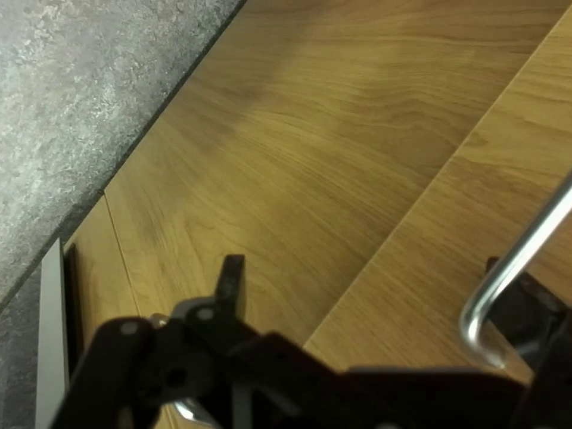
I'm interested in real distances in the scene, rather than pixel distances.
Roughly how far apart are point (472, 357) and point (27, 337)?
0.549m

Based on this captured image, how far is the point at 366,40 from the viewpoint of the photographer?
1.295 ft

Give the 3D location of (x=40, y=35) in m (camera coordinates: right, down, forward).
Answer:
(-0.403, -0.295, 0.710)

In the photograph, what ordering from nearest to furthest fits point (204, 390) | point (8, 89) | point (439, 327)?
point (204, 390) < point (439, 327) < point (8, 89)

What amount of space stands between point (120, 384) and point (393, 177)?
0.229 meters

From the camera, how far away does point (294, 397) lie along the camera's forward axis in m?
0.081

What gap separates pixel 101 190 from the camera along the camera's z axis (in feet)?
2.743

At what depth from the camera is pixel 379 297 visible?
20.2 cm

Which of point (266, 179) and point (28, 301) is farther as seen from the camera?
point (28, 301)

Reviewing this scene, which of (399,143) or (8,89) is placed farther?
(8,89)

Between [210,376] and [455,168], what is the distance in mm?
155

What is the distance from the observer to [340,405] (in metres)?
0.076

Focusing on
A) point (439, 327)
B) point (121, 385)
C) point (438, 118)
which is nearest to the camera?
point (121, 385)

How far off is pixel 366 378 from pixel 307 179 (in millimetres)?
261

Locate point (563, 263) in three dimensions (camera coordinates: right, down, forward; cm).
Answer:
(9.9, 1.8, 15.9)

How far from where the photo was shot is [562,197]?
5.46 inches

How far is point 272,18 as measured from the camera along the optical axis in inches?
22.92

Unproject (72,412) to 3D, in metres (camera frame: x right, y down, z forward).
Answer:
(-0.041, 0.038, 0.082)

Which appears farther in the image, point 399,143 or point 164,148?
point 164,148

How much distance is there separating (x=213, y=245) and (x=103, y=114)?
0.526 m

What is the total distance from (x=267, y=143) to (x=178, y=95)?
0.358 meters

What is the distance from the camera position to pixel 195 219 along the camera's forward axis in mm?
441

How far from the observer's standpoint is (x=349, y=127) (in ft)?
1.129
